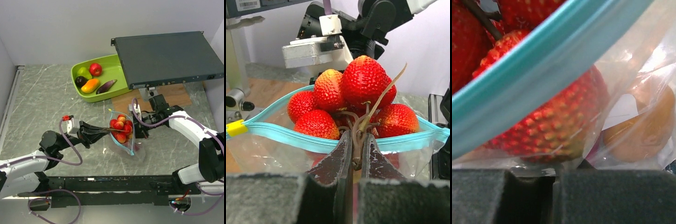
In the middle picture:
the point at x=234, y=61 depth estimate ... 49 centimeters
proximity winner the point at x=333, y=68 vs the point at x=287, y=38 ... the point at x=333, y=68
depth order the point at x=360, y=85 vs the point at x=336, y=53 - farther ... the point at x=336, y=53
